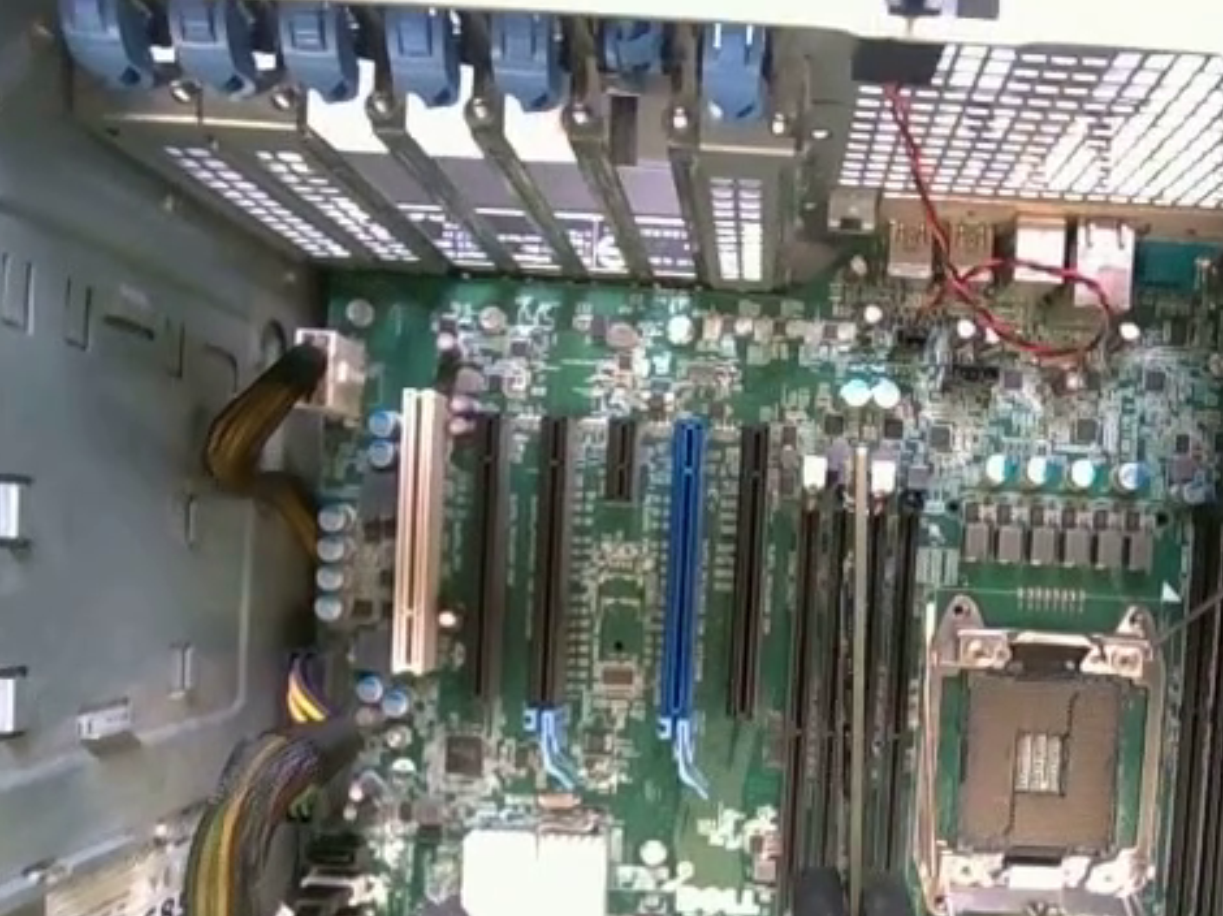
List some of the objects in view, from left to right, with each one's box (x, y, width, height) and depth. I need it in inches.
1. blue plastic latch: [276, 3, 83, 101], 7.5 in
2. blue plastic latch: [385, 8, 76, 99], 7.6 in
3. black memory slot: [466, 414, 44, 291], 12.2 in
4. blue plastic latch: [489, 13, 78, 99], 7.7 in
5. black memory slot: [528, 416, 44, 294], 12.2 in
6. blue plastic latch: [601, 21, 65, 60], 7.8 in
7. black memory slot: [604, 416, 34, 86], 12.2 in
8. blue expansion slot: [658, 419, 50, 380], 12.3 in
9. blue plastic latch: [703, 23, 65, 99], 7.8 in
10. black memory slot: [726, 424, 44, 294], 12.2 in
11. black memory slot: [778, 497, 44, 411], 12.7 in
12. black memory slot: [867, 494, 54, 375], 12.7 in
13. red wire: [885, 86, 229, 273], 11.2 in

